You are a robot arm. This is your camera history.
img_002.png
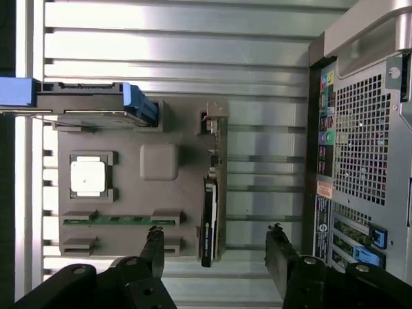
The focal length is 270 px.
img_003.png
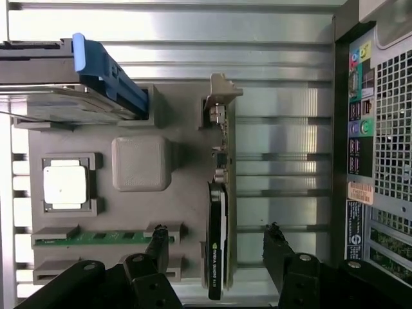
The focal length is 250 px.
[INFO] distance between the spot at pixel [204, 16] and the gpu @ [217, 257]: 24.0 cm
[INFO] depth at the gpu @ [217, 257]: 19.6 cm
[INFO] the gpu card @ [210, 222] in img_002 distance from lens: 27.8 cm
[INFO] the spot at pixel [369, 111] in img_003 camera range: 22.7 cm
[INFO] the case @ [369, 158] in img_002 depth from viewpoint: 24.1 cm
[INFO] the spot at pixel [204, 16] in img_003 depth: 26.9 cm
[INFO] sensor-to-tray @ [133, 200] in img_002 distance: 34.9 cm
